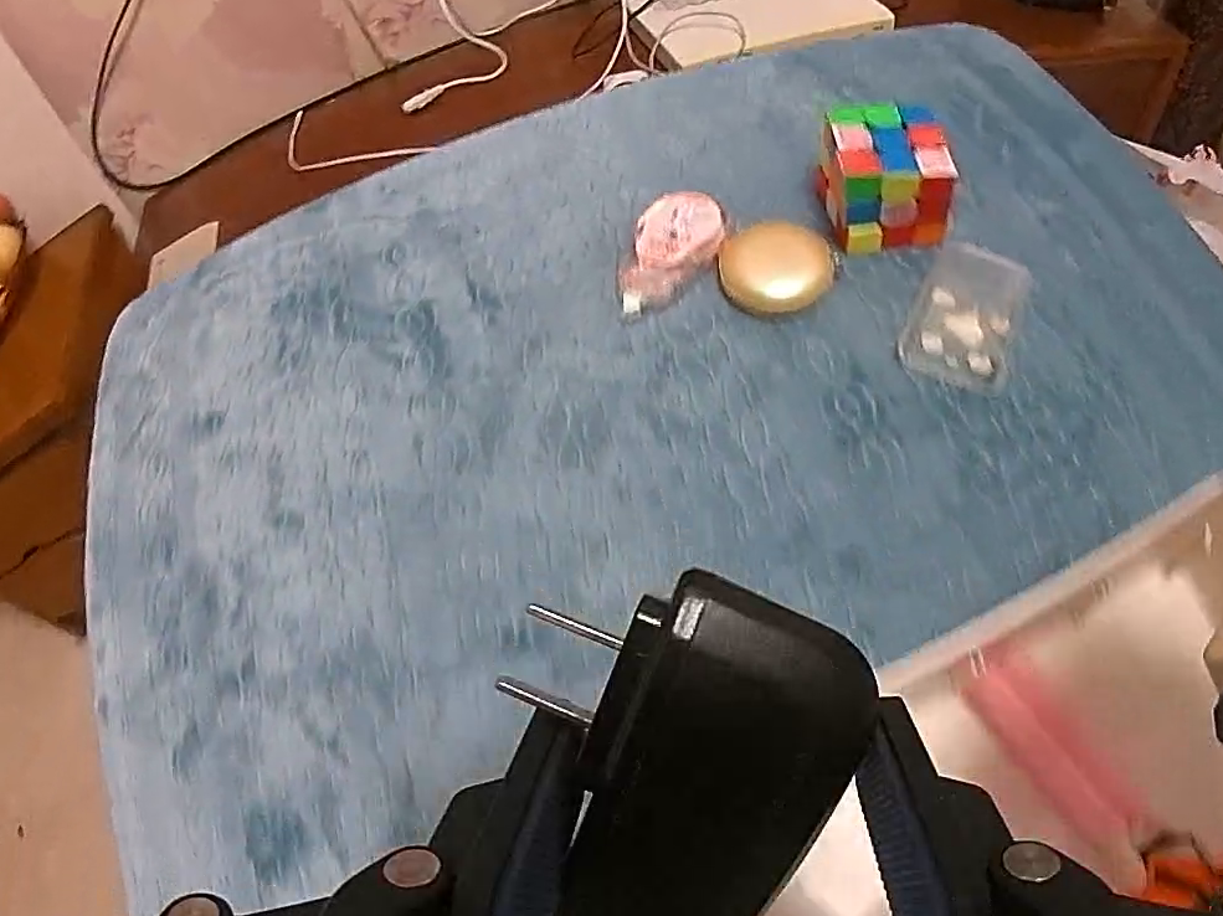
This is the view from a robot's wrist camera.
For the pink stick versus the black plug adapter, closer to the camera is the black plug adapter.
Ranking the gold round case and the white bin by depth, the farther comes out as the gold round case.
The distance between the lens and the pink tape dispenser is 346 mm.
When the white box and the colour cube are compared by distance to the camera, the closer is the colour cube.
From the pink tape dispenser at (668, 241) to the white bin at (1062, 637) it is 249 mm.
